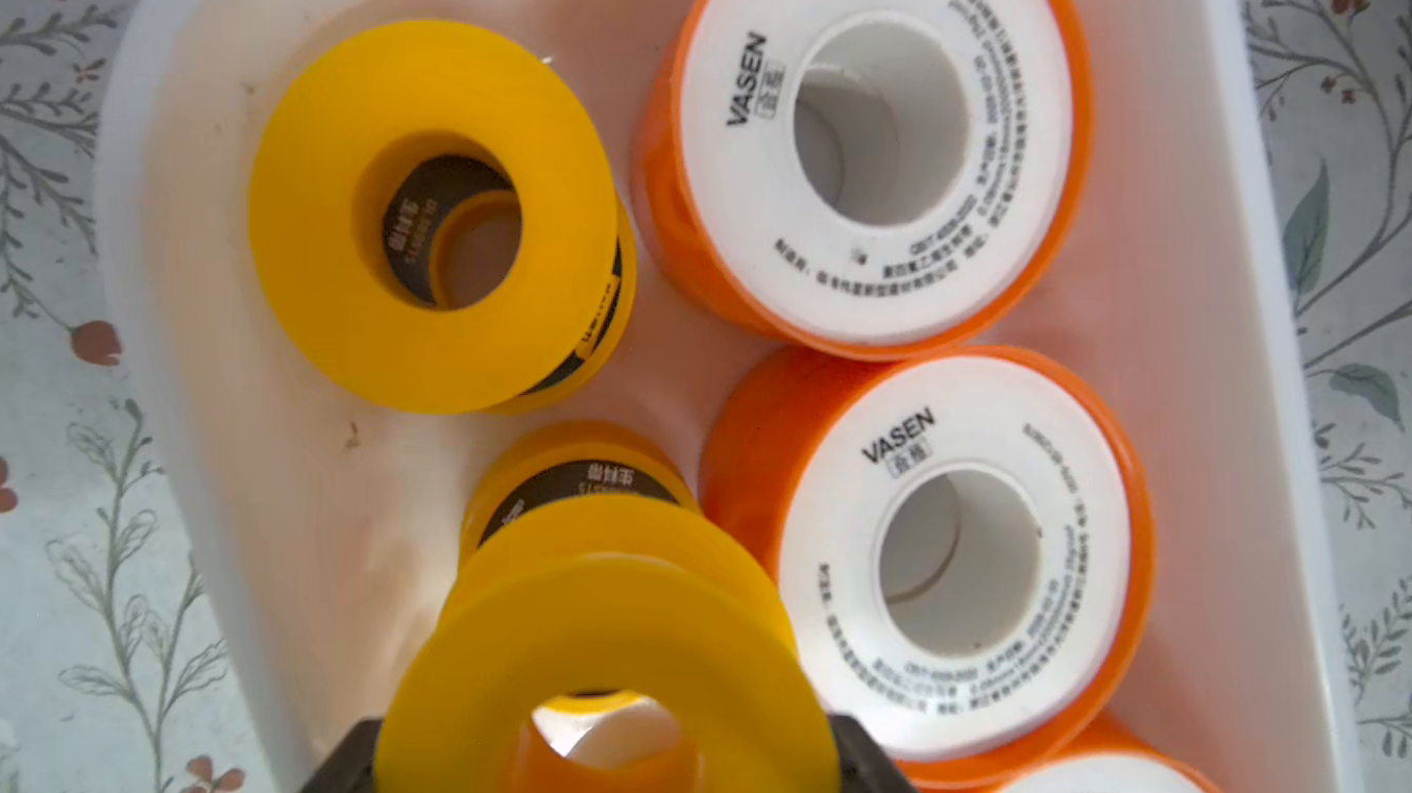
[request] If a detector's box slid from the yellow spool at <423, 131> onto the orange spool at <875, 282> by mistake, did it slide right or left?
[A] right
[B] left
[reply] A
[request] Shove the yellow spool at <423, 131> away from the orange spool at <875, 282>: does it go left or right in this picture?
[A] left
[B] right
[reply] A
